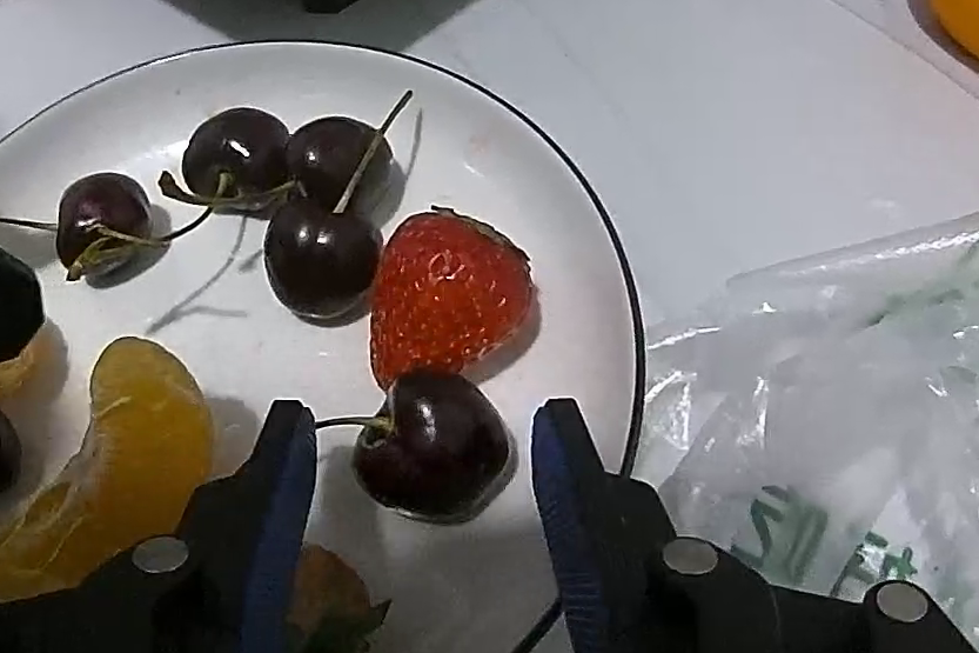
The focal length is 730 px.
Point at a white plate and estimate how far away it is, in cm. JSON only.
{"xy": [475, 592], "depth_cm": 11.6}
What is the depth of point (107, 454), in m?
0.12
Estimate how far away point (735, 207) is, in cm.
19.1
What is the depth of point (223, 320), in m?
0.17
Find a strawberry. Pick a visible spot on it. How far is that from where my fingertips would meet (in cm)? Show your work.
Where the fingertips would meet: pixel (428, 427), depth ≈ 12.9 cm
Strawberry: pixel (455, 294), depth ≈ 14.0 cm
Ahead = object depth - fingertip depth = 14.0 - 12.9 = 1.1 cm
Right of the fingertips ≈ 0.5 cm
Down from the fingertips ≈ -2.3 cm
Distance = √(ahead² + right² + down²) = √(1.1² + 0.5² + (-2.3)²) = 2.6 cm
